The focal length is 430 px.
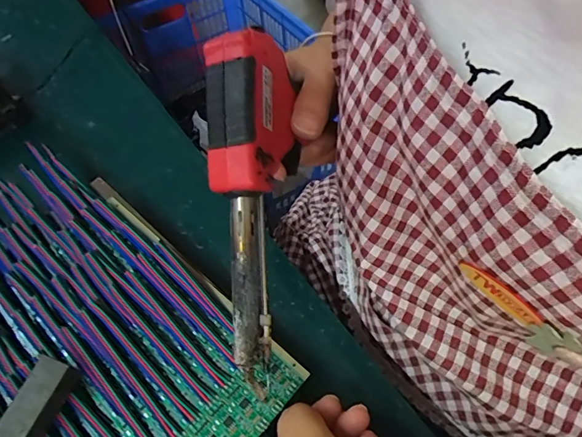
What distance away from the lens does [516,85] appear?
0.549ft

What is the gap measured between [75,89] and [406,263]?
0.394 m

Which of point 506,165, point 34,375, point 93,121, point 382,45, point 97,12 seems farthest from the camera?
point 97,12

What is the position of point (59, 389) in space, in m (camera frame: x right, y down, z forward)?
(-0.124, 0.092, 0.228)

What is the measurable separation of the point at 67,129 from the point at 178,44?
3.082 ft

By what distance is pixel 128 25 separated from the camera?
39.50 inches

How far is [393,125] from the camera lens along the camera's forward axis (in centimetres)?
21.5

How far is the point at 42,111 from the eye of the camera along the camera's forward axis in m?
0.424

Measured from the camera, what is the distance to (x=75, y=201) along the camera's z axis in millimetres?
306

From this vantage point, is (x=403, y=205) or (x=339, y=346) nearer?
(x=403, y=205)

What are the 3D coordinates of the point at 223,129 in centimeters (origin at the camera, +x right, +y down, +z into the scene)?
(-3.4, -4.4, 21.2)

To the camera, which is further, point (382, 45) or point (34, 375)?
point (34, 375)

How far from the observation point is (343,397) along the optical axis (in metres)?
0.258

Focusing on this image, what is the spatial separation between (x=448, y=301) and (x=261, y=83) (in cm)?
16.3

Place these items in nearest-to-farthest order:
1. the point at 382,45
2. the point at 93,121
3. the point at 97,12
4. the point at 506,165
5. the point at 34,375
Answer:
the point at 506,165 < the point at 382,45 < the point at 34,375 < the point at 93,121 < the point at 97,12

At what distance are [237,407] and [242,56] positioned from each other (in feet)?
0.606

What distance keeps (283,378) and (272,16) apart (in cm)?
102.3

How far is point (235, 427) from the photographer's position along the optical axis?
0.749 feet

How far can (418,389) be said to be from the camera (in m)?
0.297

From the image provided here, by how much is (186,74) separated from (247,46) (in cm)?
118.1

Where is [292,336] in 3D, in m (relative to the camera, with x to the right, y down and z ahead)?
(0.001, 0.078, 0.281)

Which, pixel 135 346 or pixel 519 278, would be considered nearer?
pixel 519 278

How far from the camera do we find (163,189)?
1.194ft
